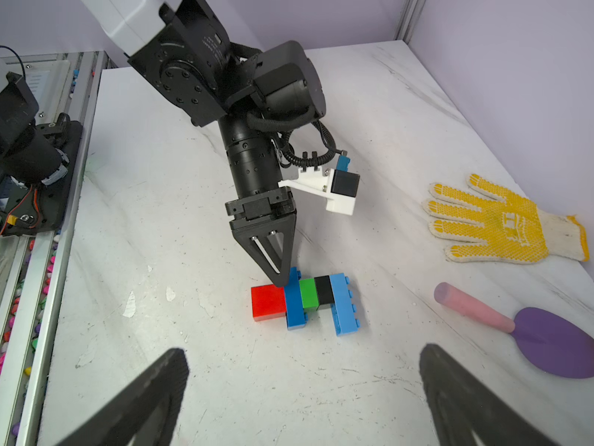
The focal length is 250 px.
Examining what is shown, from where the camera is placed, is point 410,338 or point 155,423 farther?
point 410,338

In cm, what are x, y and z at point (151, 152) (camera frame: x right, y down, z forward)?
(-24.5, -11.1, 42.5)

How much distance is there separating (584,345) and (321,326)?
0.322 m

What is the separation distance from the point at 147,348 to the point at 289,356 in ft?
0.538

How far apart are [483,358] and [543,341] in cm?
8.0

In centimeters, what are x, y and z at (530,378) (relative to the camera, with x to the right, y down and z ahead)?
(28.0, 17.3, 29.8)

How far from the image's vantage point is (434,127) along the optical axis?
1.601 feet

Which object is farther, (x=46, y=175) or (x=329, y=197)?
(x=46, y=175)

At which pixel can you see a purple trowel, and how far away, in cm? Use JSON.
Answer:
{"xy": [550, 339], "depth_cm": 30.8}

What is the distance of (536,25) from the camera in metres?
0.385

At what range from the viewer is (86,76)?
50.5 cm

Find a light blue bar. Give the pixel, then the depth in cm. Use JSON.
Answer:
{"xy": [344, 305], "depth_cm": 29.6}

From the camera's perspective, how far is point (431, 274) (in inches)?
13.83

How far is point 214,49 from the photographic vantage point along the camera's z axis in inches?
8.85

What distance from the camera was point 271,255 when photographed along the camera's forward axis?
0.286 m

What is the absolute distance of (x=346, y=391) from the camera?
11.20 inches

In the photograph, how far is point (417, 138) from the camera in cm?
47.1

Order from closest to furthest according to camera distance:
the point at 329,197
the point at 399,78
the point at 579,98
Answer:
the point at 329,197
the point at 579,98
the point at 399,78

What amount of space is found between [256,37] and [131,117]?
335 mm
